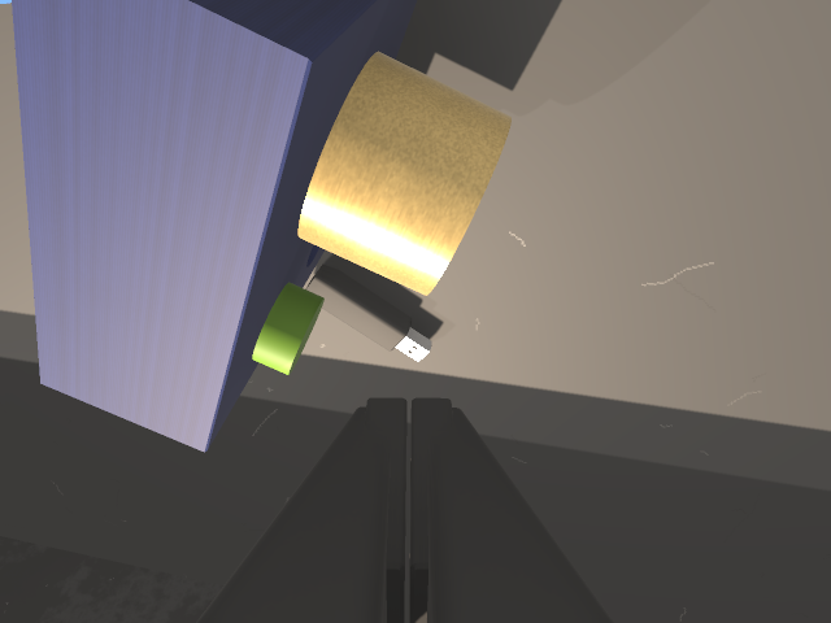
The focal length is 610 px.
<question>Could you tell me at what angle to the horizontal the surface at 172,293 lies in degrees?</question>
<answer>0 deg</answer>
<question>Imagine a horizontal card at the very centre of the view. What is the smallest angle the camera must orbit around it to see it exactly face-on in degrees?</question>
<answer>42 deg</answer>
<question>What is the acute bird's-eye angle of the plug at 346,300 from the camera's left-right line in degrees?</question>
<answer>34 deg</answer>
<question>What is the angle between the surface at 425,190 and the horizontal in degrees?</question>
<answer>31 deg</answer>
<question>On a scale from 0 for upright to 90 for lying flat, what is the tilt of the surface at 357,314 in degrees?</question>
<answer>88 deg</answer>
